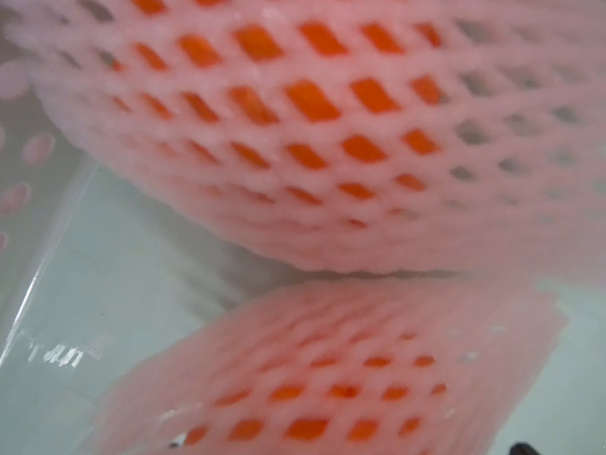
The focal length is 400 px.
Q1. Does the camera see point (158, 320) from a shorter distance than point (24, 122)? (yes/no)
A1. No

Q2. depth from camera for point (349, 140)
A2. 63mm

Q3. In the actual world, point (492, 12) is how far from point (24, 122)?
A3. 106mm

Q4. Give the depth of point (215, 95) relative to the camera.
A4. 65mm

Q5. Judge whether point (86, 71) lies more than 50mm away from the camera. (yes/no)
A5. Yes

Q6. How far from the camera would you say point (90, 3) is?
A6. 72mm

